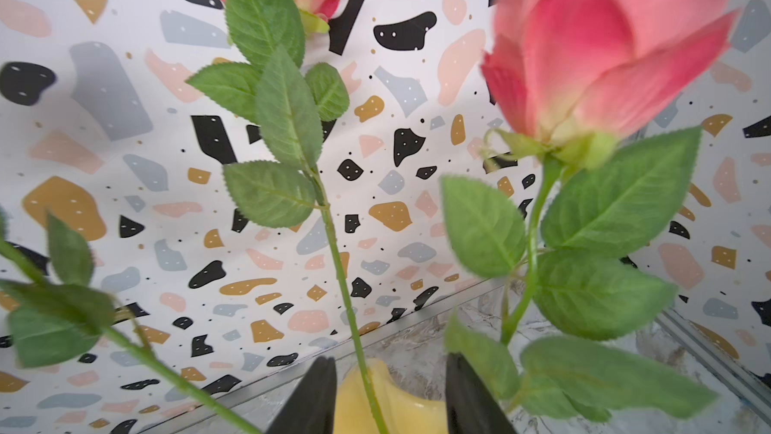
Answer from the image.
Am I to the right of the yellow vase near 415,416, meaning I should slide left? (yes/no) No
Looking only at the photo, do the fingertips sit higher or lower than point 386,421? Higher
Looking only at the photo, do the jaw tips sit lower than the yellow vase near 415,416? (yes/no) No
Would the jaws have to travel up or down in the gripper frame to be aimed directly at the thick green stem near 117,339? Down
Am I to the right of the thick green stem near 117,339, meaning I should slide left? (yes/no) Yes
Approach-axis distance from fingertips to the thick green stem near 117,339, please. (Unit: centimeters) 4.1 centimeters
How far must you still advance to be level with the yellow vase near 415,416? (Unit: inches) 1.8 inches
